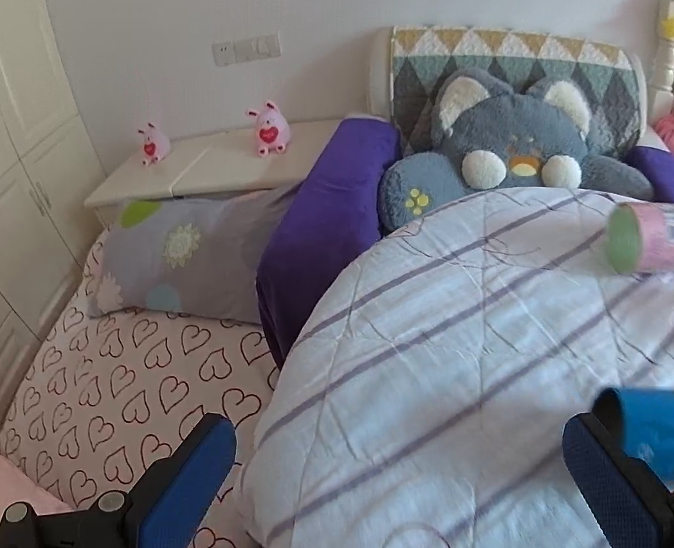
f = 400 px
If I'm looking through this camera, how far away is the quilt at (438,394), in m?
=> Depth: 0.254 meters.
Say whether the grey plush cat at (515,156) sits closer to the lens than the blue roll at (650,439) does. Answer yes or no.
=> no
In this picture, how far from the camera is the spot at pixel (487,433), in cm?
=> About 22.6 centimeters.
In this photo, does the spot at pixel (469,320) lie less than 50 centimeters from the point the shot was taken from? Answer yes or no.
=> yes
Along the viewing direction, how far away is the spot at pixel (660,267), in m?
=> The depth is 0.268 meters.
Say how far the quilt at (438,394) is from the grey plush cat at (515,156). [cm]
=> Roughly 70.9 centimeters in a straight line.
